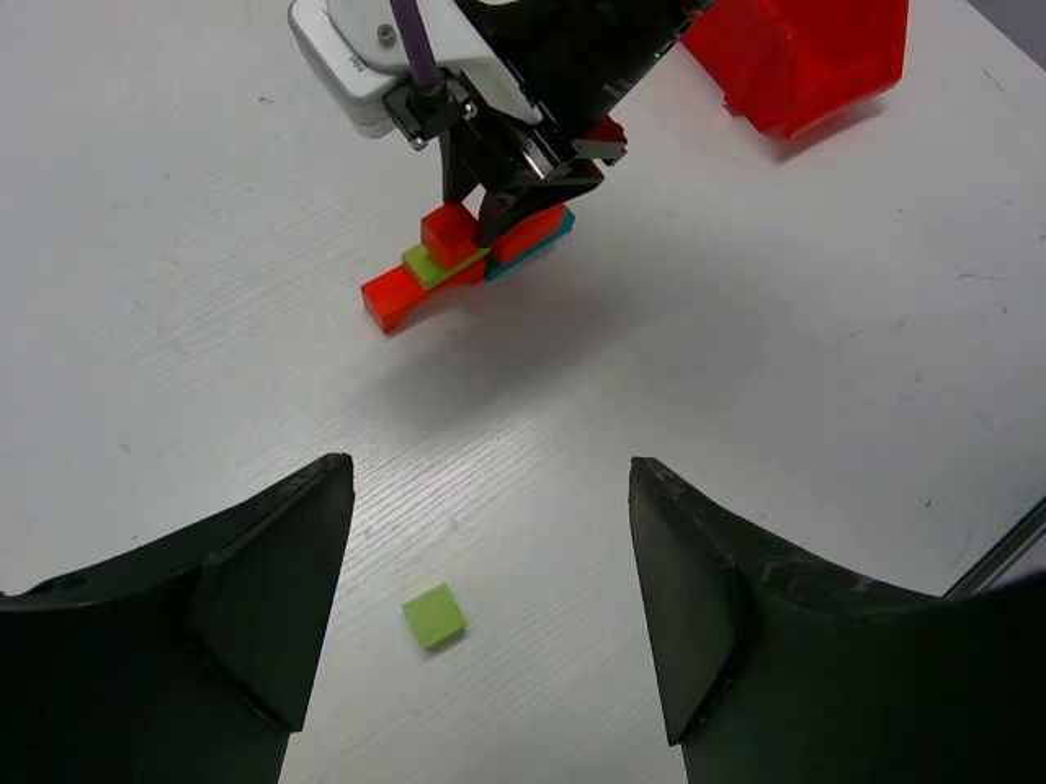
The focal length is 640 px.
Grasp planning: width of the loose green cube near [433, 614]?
2.6 cm
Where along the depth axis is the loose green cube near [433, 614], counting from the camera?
33.6 cm
